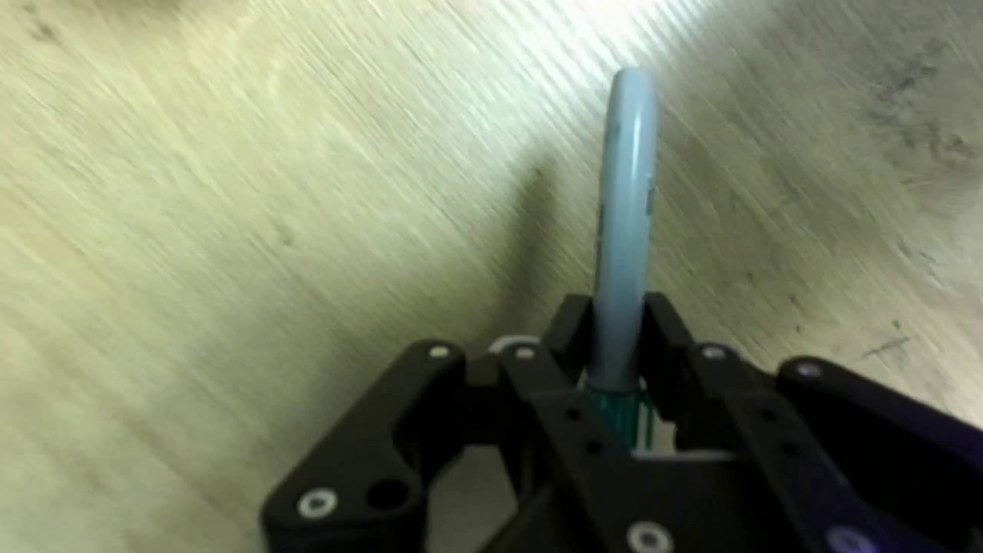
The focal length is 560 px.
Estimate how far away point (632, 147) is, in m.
0.15
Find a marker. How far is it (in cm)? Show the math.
Pixel: (627, 192)
Endpoints: (596, 256), (646, 259)
Span in the image = √((646 − 596)² + (259 − 256)²) = 50 px
Actual span ≈ 1.3 cm
Distance = focal length × actual span / span in the image = 560 × 1.3 / 50 = 14.6 cm
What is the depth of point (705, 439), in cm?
11.4
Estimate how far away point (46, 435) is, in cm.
26.7
